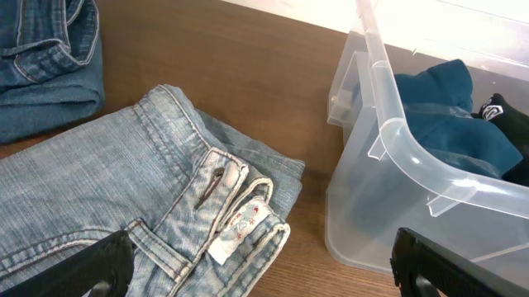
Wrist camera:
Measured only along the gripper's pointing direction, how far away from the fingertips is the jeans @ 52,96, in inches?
6.3 inches
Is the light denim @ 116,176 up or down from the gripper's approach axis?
down
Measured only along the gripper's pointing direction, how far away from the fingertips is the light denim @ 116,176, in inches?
3.6 inches
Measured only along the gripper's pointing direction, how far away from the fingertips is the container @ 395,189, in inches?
2.1 inches
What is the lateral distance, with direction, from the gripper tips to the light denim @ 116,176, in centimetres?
left: 10.5 centimetres
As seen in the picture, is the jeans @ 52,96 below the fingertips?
no
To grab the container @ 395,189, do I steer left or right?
right
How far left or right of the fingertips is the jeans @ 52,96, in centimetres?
left: 18.7 centimetres
